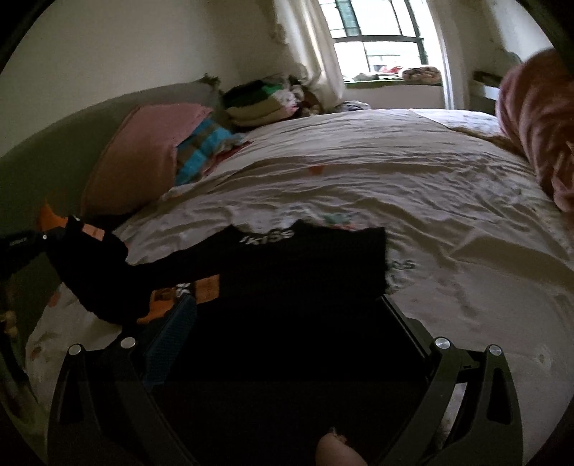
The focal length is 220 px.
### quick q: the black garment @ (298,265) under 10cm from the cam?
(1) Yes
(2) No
2

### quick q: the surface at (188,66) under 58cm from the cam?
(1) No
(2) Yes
1

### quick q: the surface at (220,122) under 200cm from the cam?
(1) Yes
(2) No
1

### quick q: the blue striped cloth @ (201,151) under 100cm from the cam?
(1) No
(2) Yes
2

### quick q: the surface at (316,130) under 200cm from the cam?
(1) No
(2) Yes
2

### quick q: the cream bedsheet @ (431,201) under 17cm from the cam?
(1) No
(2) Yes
1

